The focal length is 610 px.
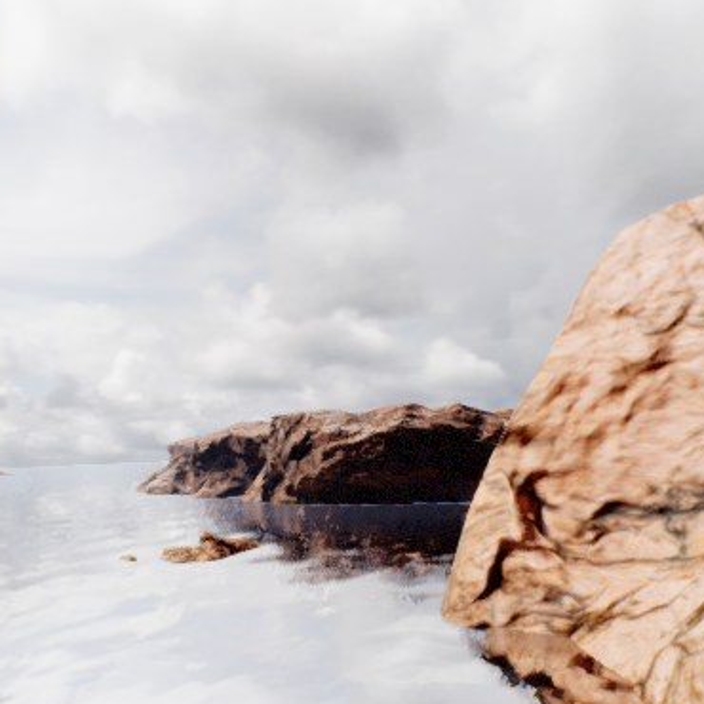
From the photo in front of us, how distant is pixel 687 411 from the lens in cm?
3945

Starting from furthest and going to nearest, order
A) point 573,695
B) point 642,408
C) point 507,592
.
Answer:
1. point 642,408
2. point 507,592
3. point 573,695

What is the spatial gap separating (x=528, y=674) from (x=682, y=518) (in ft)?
54.0

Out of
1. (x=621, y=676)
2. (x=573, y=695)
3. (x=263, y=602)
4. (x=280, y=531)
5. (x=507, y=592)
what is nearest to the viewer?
(x=573, y=695)

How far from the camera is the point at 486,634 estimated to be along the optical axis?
31.1 metres

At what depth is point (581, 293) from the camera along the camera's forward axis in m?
49.7

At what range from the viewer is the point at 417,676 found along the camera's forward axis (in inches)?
1009

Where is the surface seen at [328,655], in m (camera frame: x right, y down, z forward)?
(-1.20, 15.12, 28.42)

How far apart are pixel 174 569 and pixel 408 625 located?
2502cm

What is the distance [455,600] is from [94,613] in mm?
23035

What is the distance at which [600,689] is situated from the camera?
23.9m

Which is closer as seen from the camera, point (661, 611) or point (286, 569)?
point (661, 611)

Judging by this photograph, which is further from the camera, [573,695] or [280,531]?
[280,531]

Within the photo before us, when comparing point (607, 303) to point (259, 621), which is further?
point (607, 303)

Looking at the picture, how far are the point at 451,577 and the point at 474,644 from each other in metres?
7.51

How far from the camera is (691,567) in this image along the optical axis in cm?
3359

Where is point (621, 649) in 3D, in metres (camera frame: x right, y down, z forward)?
(12.04, 13.52, 26.58)

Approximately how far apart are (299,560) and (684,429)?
31.6m

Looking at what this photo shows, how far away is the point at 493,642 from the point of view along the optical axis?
98.0ft

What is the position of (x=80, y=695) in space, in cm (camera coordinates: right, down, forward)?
(-1178, 1498, 2419)

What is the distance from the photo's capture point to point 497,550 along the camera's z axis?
35109 millimetres

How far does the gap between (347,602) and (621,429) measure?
847 inches

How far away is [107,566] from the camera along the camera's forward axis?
52030mm
